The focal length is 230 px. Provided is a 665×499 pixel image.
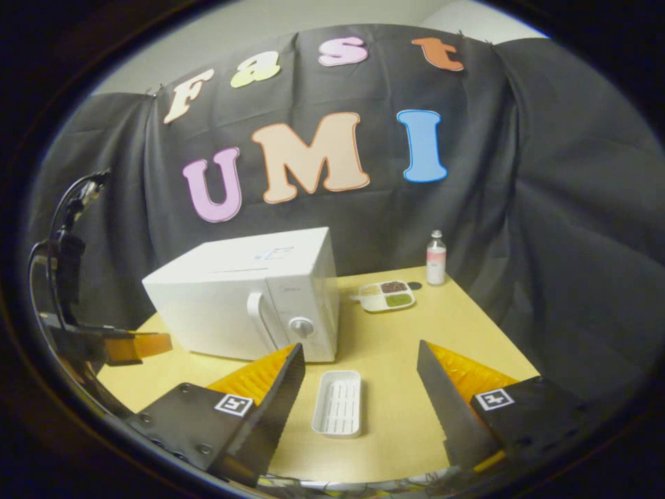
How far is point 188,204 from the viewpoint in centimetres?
69.7

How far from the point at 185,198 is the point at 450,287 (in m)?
0.994

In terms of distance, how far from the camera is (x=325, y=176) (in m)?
0.675

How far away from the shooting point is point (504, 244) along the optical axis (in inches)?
27.88

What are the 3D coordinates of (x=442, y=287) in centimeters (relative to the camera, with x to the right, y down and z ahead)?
(34.0, 13.3, 61.5)

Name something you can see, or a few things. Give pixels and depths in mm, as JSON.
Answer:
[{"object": "white tray", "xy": [338, 403], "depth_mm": 290}, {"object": "small bottle", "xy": [436, 259], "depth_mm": 599}]

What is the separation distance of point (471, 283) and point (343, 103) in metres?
0.932

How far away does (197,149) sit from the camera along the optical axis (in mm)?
623

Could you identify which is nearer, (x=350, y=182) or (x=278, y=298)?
(x=278, y=298)

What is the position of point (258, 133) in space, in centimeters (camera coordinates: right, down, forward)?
(-26.1, -44.3, 62.3)

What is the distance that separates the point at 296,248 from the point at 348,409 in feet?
1.178

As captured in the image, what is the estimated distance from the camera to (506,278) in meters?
0.718

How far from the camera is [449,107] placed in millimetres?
543

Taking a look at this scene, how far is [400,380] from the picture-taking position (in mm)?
326

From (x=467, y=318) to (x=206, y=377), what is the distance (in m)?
0.663

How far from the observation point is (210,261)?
448 mm

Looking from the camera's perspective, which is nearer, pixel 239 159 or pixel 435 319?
pixel 435 319

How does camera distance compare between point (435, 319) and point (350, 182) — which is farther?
point (350, 182)
